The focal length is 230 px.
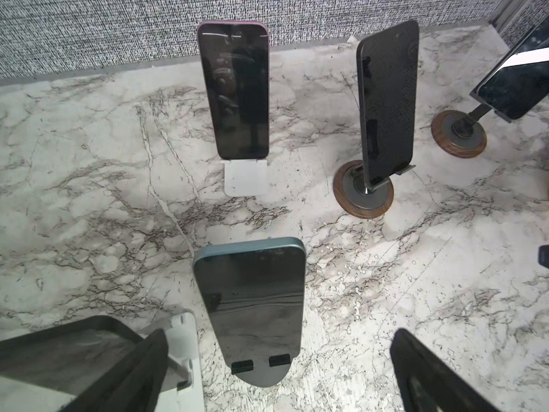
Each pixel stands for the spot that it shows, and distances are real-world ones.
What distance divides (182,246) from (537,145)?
2.039 ft

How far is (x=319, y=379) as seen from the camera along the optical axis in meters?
0.267

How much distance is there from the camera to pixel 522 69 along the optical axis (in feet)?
1.015

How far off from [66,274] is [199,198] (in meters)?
0.191

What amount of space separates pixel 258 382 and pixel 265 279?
0.184 m

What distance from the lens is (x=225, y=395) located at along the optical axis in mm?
260

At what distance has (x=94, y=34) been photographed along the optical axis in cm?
42.6

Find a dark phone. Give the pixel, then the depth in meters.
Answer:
(56,349), 0.130 meters

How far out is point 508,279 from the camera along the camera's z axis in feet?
1.033

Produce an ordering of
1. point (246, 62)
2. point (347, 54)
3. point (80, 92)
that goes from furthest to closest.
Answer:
point (347, 54) > point (80, 92) > point (246, 62)

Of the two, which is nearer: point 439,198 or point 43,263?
point 43,263

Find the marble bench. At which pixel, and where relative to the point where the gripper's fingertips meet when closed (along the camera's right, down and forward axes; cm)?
[81, 179], offset (-29.3, -9.1, 26.1)

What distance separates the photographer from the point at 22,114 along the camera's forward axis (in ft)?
1.292

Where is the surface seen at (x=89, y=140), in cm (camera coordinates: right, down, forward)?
(-30.0, -9.8, 37.9)

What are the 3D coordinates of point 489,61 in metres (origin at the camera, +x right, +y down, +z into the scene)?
(0.448, -0.282, 0.479)

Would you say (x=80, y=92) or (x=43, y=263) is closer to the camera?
(x=43, y=263)

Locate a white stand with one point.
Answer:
(184, 342)

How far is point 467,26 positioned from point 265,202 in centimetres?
61.3

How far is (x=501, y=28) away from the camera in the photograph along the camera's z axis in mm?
556

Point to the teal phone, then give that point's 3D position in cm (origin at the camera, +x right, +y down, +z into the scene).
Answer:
(252, 299), at (-1.6, 6.3, 16.5)

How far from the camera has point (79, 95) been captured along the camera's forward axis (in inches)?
16.25
